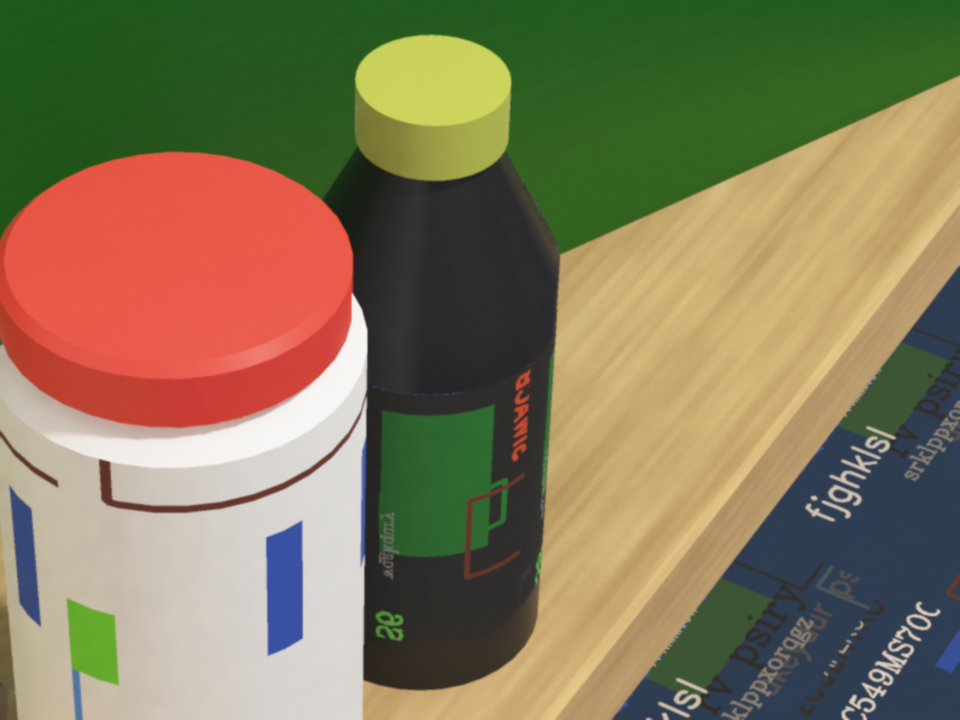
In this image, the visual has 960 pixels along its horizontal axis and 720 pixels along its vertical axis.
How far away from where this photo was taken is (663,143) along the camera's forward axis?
79.9 cm

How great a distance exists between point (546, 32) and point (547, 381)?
12.9cm

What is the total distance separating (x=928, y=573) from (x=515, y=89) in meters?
0.980

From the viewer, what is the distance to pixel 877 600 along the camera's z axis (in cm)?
167.1

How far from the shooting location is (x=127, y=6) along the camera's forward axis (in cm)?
66.1

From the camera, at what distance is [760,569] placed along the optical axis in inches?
66.39

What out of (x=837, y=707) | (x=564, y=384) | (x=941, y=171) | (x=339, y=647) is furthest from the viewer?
(x=837, y=707)

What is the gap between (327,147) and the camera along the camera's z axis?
723 mm

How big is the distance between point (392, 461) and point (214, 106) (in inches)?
4.00

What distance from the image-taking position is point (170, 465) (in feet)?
1.806

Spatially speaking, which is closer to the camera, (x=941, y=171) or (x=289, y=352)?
(x=289, y=352)

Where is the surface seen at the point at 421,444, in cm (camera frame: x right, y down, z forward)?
(-1.2, 1.7, 63.6)

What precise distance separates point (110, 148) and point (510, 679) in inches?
5.64

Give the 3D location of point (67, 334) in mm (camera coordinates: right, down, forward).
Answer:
(-71, -4, 546)

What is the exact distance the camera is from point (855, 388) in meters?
0.798

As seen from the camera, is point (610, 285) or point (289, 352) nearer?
point (289, 352)

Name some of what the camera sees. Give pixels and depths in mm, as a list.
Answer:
- bottle (448, 363): 622 mm

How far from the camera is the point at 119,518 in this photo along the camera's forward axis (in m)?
0.559
